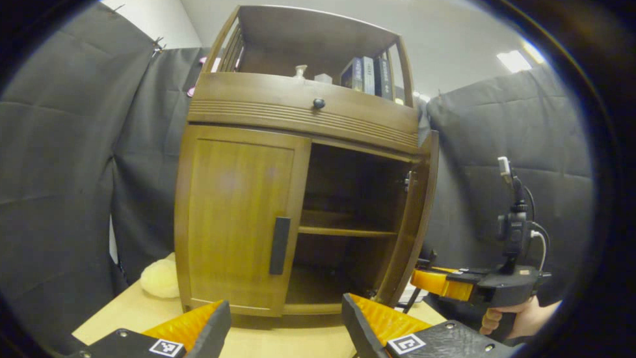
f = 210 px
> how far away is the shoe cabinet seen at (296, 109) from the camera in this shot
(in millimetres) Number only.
464
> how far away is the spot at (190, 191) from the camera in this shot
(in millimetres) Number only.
411
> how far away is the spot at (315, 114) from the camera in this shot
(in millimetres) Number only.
475
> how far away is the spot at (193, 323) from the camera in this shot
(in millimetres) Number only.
80
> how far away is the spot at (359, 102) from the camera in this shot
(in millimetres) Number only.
501
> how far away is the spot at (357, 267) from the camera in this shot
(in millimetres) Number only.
752
